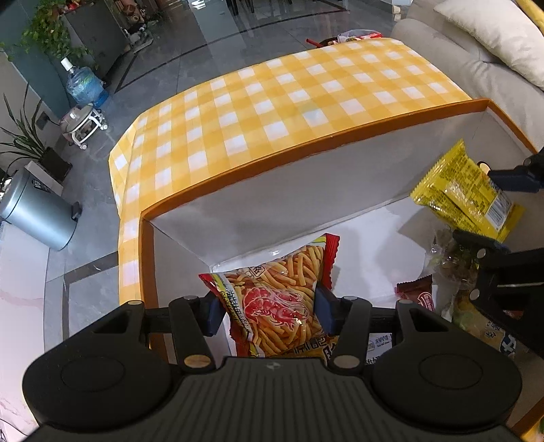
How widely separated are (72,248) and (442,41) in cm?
156.6

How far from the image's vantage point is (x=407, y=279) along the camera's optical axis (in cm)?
20.2

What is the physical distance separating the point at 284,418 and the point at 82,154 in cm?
181.2

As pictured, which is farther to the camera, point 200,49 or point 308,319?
point 200,49

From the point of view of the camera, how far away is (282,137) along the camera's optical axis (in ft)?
1.011

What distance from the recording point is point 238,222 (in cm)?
19.2

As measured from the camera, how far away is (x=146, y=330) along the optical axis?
0.084 metres

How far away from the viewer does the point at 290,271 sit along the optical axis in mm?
143

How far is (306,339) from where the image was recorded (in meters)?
0.130

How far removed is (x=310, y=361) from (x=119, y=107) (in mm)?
1963

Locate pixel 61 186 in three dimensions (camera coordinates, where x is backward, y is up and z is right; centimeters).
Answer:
(-113.5, 25.2, -129.3)

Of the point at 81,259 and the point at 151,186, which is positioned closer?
the point at 151,186

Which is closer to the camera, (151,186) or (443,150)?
(443,150)

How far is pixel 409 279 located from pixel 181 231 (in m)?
0.197

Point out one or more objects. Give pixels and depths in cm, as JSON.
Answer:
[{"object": "small dark red packet", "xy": [417, 292], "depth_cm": 17.8}, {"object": "yellow-checked counter", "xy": [272, 102], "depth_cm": 34.7}, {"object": "shrimp-stick bag", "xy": [282, 299], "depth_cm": 12.9}, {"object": "yellow packet", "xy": [466, 194], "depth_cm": 14.7}, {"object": "orange-rimmed box", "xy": [238, 170], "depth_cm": 14.9}]

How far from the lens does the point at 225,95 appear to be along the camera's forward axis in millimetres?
385

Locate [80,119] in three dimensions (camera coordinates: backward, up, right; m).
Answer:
(-1.165, 0.692, -1.229)

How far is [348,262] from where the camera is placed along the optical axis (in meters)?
0.222
